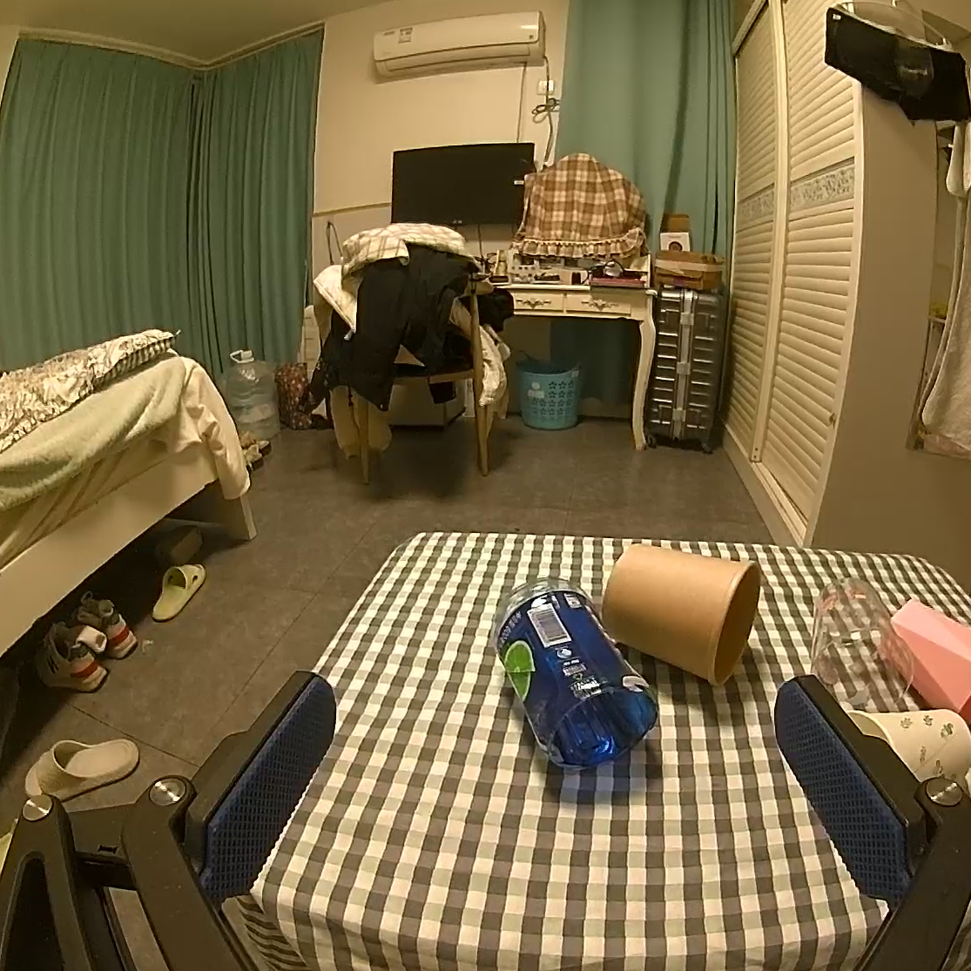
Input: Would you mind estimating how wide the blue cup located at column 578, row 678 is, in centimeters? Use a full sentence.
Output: Width-wise, the blue cup located at column 578, row 678 comes in at 6.2 centimeters.
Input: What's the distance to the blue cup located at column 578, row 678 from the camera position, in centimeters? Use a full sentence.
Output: In this image, the depth of the blue cup located at column 578, row 678 is roughly 26.9 centimeters.
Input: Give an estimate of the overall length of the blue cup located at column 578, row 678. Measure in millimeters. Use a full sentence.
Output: In the real world, the longest dimension of the blue cup located at column 578, row 678 is about 122 millimeters.
